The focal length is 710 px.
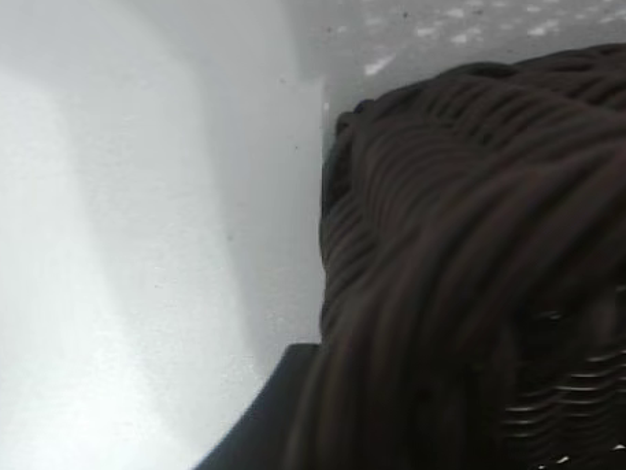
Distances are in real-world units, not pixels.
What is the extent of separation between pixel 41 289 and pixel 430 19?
0.347 feet

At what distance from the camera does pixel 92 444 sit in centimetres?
18.9

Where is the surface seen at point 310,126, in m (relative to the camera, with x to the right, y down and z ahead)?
(-0.001, -0.024, 0.159)

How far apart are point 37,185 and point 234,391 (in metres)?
0.074

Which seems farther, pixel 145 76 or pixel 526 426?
pixel 526 426

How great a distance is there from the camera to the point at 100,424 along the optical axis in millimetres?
186

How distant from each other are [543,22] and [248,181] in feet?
0.248

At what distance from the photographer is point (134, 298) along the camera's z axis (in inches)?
6.75

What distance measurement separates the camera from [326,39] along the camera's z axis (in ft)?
0.493

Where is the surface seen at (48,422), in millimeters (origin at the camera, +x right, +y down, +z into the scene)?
(-65, 47, 183)

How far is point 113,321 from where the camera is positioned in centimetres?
17.3

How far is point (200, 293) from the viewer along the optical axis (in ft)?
0.572

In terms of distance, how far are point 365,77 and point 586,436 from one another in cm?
13.2

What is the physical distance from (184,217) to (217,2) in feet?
0.159

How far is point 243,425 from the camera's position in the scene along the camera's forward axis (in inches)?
3.61

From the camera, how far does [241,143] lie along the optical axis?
0.519 ft

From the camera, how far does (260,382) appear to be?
191 millimetres

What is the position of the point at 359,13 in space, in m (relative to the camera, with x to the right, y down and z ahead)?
(0.010, -0.047, 0.149)

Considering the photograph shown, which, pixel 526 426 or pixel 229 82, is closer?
pixel 229 82

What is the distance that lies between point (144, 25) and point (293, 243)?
60mm
